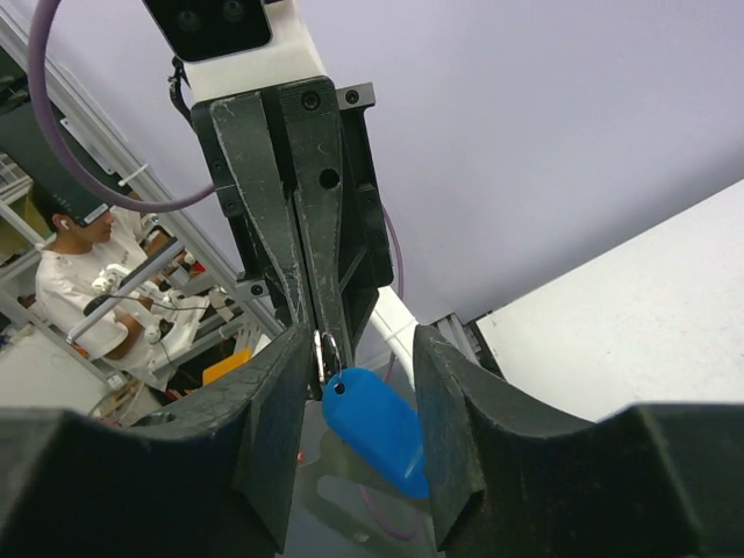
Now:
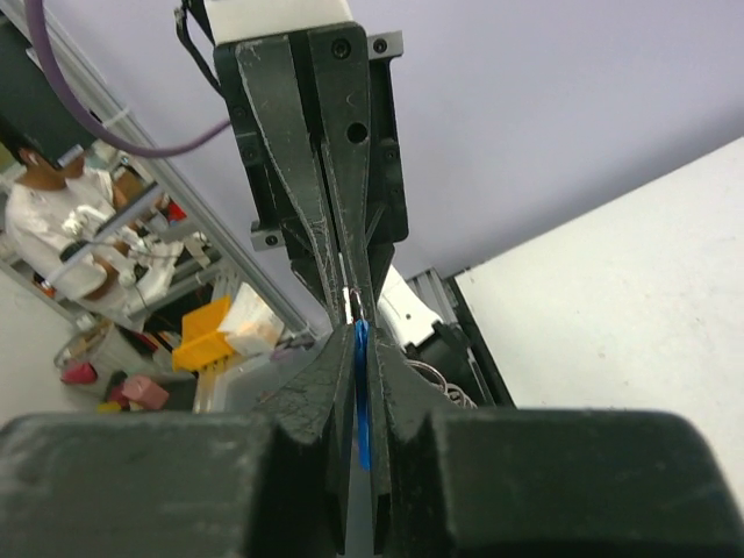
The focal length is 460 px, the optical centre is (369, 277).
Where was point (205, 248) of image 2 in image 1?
[227, 301]
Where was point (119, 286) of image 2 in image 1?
[143, 343]
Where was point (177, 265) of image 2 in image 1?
[202, 320]
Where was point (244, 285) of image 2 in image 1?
[263, 337]
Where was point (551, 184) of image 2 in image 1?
[570, 221]
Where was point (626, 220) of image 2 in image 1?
[652, 254]
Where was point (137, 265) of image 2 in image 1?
[163, 321]
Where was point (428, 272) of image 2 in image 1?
[448, 317]
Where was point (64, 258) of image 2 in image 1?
[86, 316]
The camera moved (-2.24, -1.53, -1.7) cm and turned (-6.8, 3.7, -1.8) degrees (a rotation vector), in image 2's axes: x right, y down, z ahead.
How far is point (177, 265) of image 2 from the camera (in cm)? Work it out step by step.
Same point in image 1: (202, 320)
Lens distortion: small
Without the rotation = (202, 320) rotated by (6.8, -3.7, 1.8) degrees = (168, 260)
Parallax in x = 168 - 177 = -9 px, too small to triangulate
Estimated depth: about 145.1 cm
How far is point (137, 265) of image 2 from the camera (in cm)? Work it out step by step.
Same point in image 1: (163, 321)
Lens distortion: small
Without the rotation = (163, 321) rotated by (6.8, -3.7, 1.8) degrees = (127, 260)
Parallax in x = 127 - 137 = -10 px
Pixels from centre = 127 - 369 = -242 px
Depth = (focal length * move right - pixels from centre * move ahead) / parallax = (460 * (-2.24) - (-242) * (-1.7)) / (-10) = (-1030.4 - 411.4) / (-10) = -1441.8 / (-10) = 144.2 cm
